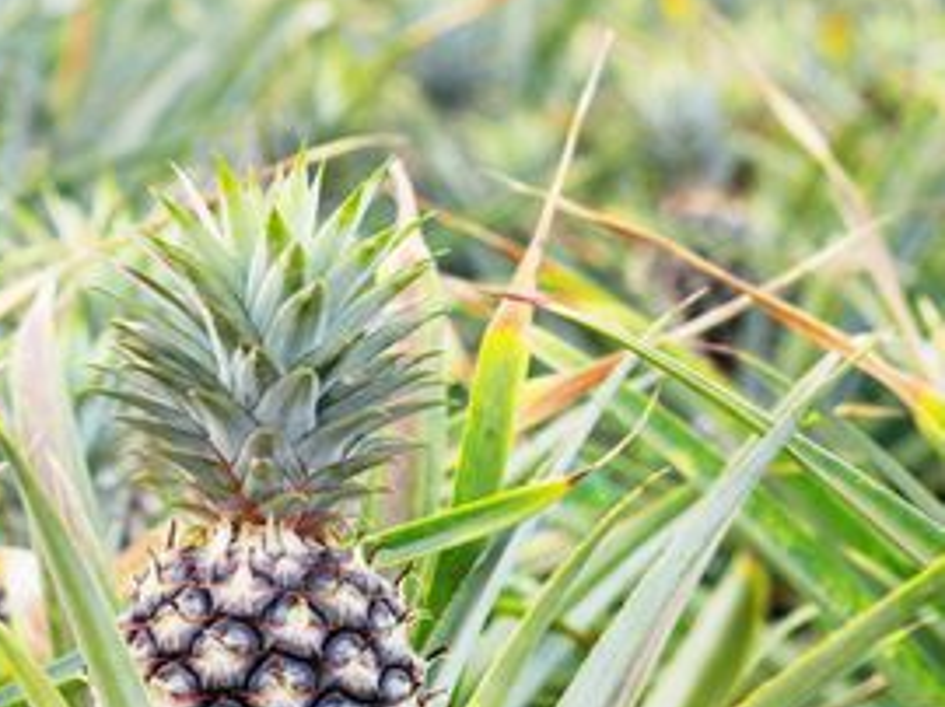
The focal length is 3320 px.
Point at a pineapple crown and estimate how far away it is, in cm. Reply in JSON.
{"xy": [267, 351], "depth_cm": 122.9}
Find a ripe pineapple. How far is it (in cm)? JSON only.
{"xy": [274, 537], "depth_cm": 125.1}
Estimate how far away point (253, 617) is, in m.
1.23
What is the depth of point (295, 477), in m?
1.24
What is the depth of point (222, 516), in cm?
126.4
